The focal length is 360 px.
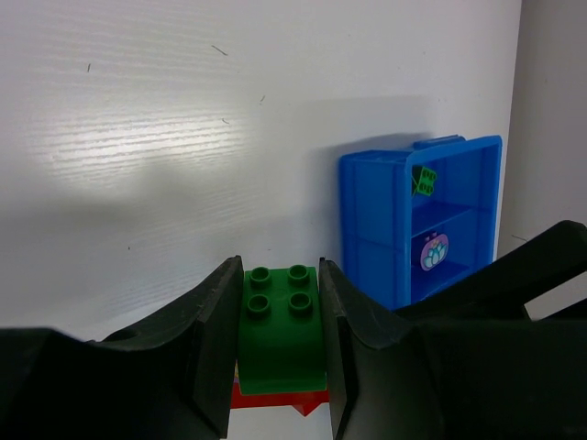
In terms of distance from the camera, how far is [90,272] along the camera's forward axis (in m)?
0.235

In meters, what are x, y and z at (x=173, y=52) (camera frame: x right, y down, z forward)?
(-0.085, -0.115, 0.245)

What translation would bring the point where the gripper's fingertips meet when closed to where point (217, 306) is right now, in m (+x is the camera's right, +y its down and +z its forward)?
(-0.014, 0.005, -0.053)

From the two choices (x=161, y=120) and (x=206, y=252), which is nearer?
(x=161, y=120)

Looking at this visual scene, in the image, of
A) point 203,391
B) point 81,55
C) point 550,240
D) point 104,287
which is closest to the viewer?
point 203,391

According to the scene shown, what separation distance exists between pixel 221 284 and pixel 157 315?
2.5 centimetres

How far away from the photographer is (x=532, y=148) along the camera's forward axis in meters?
0.655

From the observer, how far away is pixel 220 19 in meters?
0.262

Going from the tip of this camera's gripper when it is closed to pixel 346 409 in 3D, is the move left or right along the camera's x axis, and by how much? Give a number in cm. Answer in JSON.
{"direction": "right", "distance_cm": 1.7}

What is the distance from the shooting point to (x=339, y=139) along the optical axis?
0.363 metres

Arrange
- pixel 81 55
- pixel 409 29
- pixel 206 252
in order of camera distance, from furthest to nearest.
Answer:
pixel 409 29 → pixel 206 252 → pixel 81 55

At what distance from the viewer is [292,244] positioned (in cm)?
34.7

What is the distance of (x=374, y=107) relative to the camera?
0.389m

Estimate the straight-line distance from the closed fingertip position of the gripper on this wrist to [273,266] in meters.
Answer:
0.190

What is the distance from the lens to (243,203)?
303 mm

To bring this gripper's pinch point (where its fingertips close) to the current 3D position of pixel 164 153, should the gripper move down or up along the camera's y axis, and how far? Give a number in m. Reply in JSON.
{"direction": "up", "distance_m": 0.066}

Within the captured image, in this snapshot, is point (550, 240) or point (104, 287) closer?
point (550, 240)

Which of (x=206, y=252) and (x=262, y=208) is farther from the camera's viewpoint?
(x=262, y=208)

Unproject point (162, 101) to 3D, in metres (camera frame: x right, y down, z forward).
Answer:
(-0.092, -0.082, 0.246)

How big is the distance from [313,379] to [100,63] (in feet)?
0.717

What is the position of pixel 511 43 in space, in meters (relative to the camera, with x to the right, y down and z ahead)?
(0.349, -0.288, 0.579)

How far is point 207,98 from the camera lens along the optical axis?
10.48 inches

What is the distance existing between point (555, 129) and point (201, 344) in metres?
0.745

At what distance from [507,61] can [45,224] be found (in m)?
0.670

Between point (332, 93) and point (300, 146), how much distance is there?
64 millimetres

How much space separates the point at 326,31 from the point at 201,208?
0.652ft

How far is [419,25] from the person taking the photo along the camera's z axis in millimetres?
415
